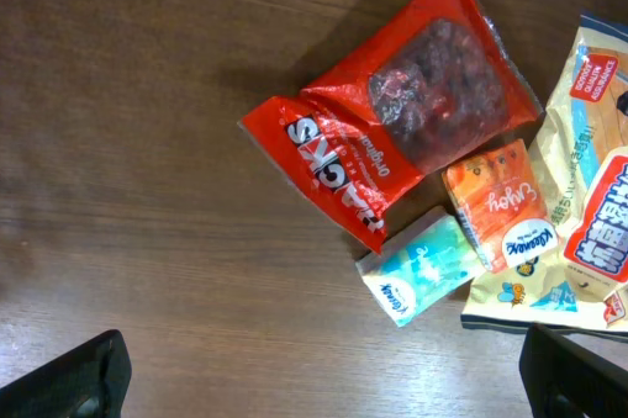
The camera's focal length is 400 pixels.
The snack bag seen at (x=423, y=93) lies at roughly 23.2 cm from the camera.
In the plane perpendicular to the gripper's axis, the tool must move to align with the snack bag seen at (x=423, y=93) by 5.6 cm right and 3.0 cm up.
